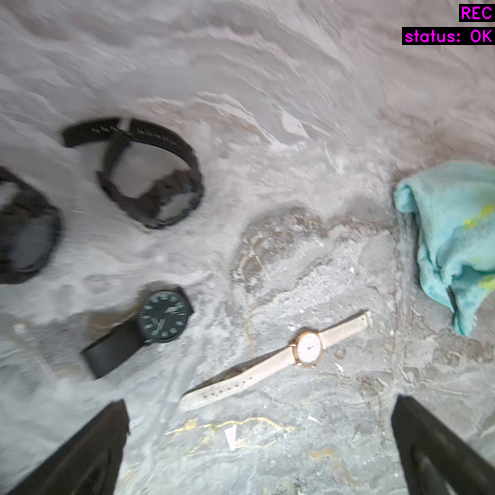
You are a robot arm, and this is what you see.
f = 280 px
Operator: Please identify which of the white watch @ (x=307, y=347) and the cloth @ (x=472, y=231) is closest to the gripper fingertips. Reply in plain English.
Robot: Looks like the white watch.
